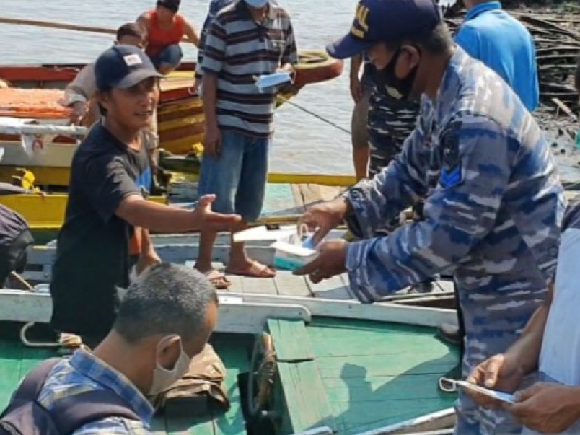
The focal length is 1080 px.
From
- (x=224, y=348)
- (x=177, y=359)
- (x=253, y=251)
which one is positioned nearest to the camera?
(x=177, y=359)

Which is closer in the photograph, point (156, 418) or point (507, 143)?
point (507, 143)

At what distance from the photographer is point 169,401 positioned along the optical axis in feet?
15.6

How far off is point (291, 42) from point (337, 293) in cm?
176

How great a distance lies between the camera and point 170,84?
9.67 metres

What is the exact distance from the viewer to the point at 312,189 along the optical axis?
9.01 m

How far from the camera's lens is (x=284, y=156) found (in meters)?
14.4

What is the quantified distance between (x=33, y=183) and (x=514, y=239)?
5556 millimetres

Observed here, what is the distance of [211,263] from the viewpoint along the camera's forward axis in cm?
632

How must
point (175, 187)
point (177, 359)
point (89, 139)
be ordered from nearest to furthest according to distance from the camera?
point (177, 359) < point (89, 139) < point (175, 187)

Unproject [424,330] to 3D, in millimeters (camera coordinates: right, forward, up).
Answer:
(690, 5529, -578)

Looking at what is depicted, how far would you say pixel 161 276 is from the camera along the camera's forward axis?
107 inches

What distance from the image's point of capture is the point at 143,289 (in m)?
2.65

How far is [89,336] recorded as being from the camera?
14.0 ft

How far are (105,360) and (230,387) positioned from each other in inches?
103

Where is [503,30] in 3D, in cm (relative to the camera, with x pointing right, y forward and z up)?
(104, 526, 92)

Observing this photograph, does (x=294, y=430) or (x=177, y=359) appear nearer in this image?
(x=177, y=359)

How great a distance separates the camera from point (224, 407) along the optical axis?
4901 millimetres

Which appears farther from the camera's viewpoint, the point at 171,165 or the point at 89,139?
the point at 171,165

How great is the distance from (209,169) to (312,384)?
2083 mm

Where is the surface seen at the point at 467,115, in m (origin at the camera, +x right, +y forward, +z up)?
(0.52, 3.16, 0.30)

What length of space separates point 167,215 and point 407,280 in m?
1.00

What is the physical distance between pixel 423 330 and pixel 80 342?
172 centimetres
